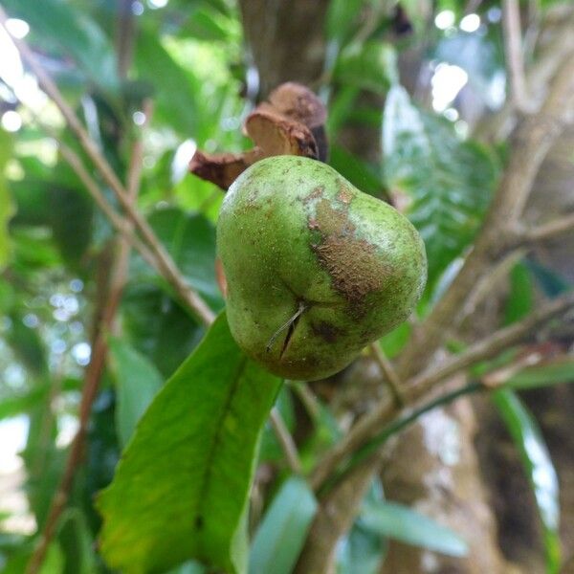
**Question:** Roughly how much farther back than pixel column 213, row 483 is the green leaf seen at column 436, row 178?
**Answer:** 8.5 cm

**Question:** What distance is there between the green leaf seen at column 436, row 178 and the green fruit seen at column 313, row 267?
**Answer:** 16.3 cm

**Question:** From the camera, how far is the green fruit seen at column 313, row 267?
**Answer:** 15.9 cm

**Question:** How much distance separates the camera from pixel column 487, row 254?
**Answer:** 28.1 cm

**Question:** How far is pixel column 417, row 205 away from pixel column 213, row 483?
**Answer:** 12.6 cm

